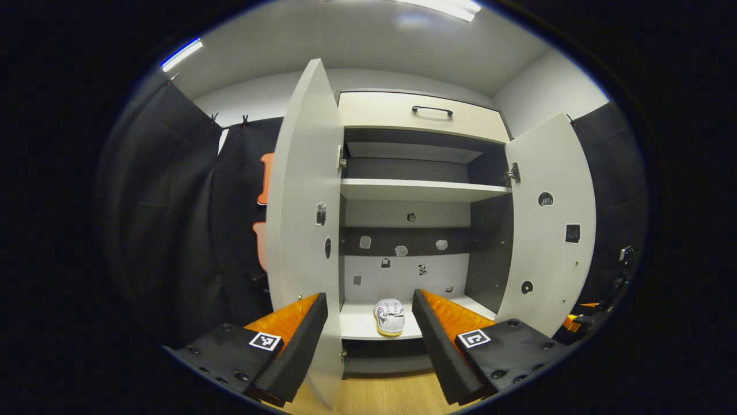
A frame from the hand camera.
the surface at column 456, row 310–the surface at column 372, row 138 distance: 54 centimeters
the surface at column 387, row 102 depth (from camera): 45 centimeters
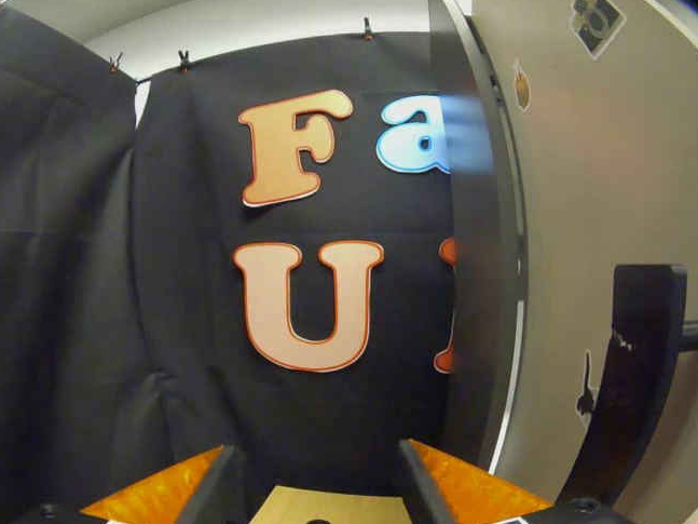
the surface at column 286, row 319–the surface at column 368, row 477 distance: 50 centimeters
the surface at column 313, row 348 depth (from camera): 71 centimeters
